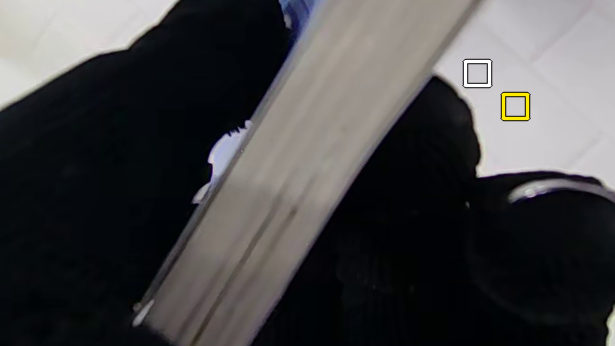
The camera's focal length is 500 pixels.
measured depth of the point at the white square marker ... 31.3 centimeters
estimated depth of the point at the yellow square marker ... 30.7 centimeters
